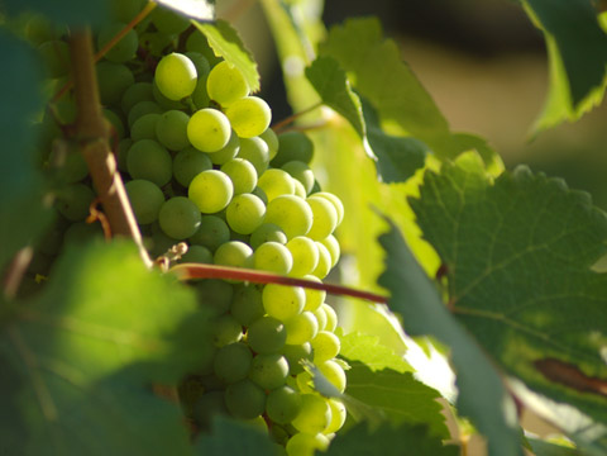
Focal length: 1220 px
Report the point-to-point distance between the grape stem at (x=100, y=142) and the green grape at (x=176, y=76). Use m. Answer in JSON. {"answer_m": 0.053}
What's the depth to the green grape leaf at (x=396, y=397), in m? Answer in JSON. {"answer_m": 0.433}
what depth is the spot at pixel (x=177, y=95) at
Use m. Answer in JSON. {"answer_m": 0.410}
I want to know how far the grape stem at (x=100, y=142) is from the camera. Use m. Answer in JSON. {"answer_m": 0.361}
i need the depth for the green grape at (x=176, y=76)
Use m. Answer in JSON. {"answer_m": 0.404}
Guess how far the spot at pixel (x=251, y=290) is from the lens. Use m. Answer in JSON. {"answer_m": 0.399}
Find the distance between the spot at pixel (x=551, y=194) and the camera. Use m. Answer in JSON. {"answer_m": 0.414}
